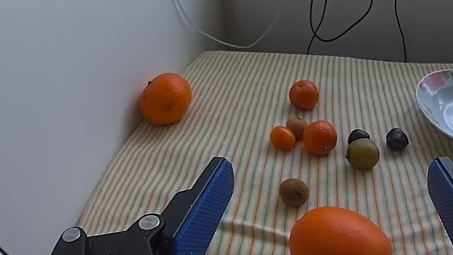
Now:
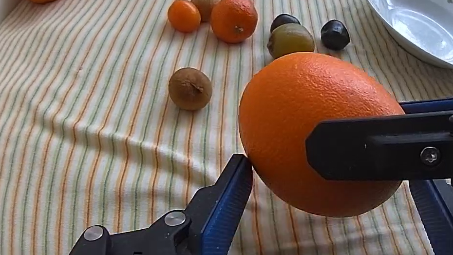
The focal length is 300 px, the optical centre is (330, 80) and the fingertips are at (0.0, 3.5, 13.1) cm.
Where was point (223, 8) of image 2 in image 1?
[311, 132]
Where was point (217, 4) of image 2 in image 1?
[306, 128]
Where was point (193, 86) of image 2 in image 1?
[296, 190]
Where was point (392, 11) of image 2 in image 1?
[443, 109]
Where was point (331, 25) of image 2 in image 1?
[393, 132]
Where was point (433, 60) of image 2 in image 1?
out of view
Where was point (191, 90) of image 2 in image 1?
[295, 194]
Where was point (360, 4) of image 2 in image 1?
[418, 107]
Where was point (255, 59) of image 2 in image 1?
[338, 166]
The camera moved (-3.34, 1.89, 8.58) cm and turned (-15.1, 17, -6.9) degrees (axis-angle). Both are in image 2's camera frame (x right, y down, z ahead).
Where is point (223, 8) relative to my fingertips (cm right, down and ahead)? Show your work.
Match in image 1: (311, 132)
Lens distortion: too large to triangulate
Estimated depth ~ 20.7 cm
Right of the camera ~ -7.9 cm
Down from the camera ~ -5.3 cm
Offset = (right, down, depth) - fingertips = (-7.9, -5.3, 20.7) - (0.0, 3.5, 13.1) = (-7.9, -8.8, 7.6) cm
Between the fingers? no
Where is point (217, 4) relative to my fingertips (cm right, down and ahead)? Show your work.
Match in image 1: (306, 128)
Lens distortion: too large to triangulate
Estimated depth ~ 21.0 cm
Right of the camera ~ -8.5 cm
Down from the camera ~ -5.8 cm
Offset = (right, down, depth) - fingertips = (-8.5, -5.8, 21.0) - (0.0, 3.5, 13.1) = (-8.5, -9.3, 7.9) cm
Between the fingers? no
